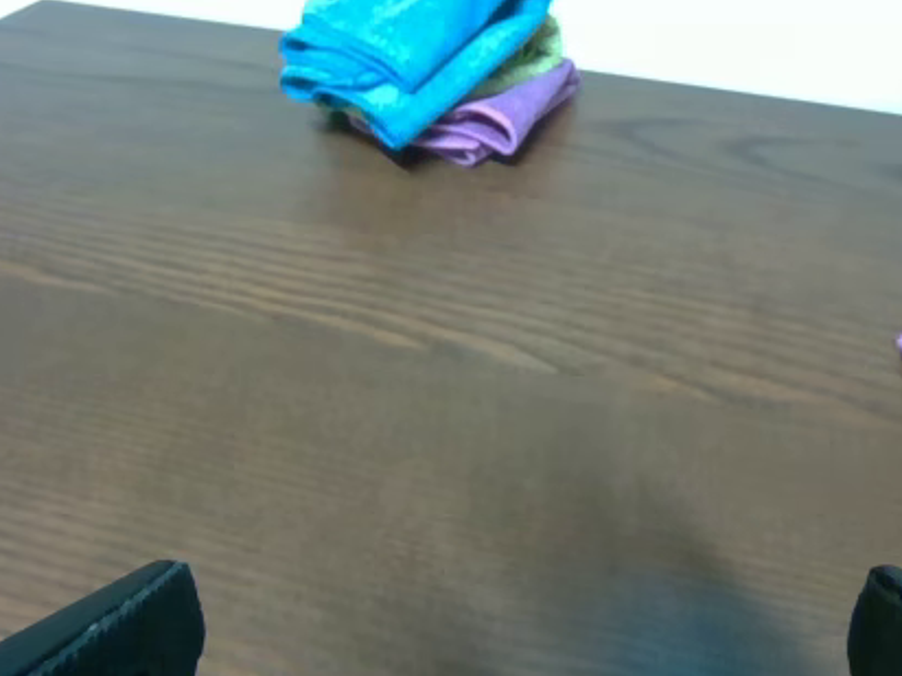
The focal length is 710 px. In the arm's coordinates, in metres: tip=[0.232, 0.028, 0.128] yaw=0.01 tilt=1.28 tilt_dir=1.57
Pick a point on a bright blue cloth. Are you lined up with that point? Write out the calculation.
Bright blue cloth: at (399, 40)
Spot straight below the gripper: below the image
Gap right in the image: about -0.064 m
Gap up in the image: about 0.356 m
Image right, in the arm's axes = (cos(yaw), sin(yaw)) = (cos(0.01), sin(0.01)) = (1.000, 0.010)
Image up, in the arm's axes = (-sin(yaw), cos(yaw)) = (-0.010, 1.000)
Move = gap right * image right + gap up * image up = -0.064 * (1.000, 0.010) + 0.356 * (-0.010, 1.000) = (-0.068, 0.355) m
Goal = tip + move = (0.232, 0.028) + (-0.068, 0.355) = (0.164, 0.383) m
Length of the move = sqrt((-0.068)^2 + 0.355^2) = 0.361 m
Lined up (within 0.02 m)? 0.361 >= 0.02, so no
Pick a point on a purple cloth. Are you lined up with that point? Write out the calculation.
Purple cloth: at (487, 125)
Spot straight below the gripper: below the image
Gap right in the image: about -0.014 m
Gap up in the image: about 0.370 m
Image right, in the arm's axes = (cos(yaw), sin(yaw)) = (cos(0.01), sin(0.01)) = (1.000, 0.010)
Image up, in the arm's axes = (-sin(yaw), cos(yaw)) = (-0.010, 1.000)
Move = gap right * image right + gap up * image up = -0.014 * (1.000, 0.010) + 0.370 * (-0.010, 1.000) = (-0.018, 0.370) m
Goal = tip + move = (0.232, 0.028) + (-0.018, 0.370) = (0.214, 0.398) m
Length of the move = sqrt((-0.018)^2 + 0.370^2) = 0.370 m
Lined up (within 0.02 m)? 0.370 >= 0.02, so no
